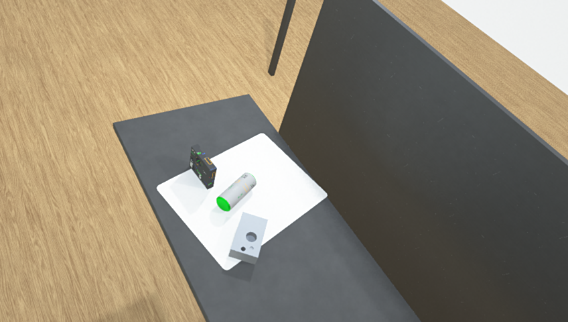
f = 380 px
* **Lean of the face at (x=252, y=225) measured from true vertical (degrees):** 90
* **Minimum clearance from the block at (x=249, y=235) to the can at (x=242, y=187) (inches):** 1.3
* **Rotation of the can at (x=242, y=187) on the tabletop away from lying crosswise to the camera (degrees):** 56
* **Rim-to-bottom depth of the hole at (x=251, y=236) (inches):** 0.8
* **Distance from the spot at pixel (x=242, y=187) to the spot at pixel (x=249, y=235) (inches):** 5.7
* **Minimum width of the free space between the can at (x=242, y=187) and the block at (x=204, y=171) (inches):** 1.7
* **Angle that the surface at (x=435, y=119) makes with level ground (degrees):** 90
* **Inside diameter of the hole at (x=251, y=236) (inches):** 1.2
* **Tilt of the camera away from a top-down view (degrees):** 43
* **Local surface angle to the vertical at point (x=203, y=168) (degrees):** 2
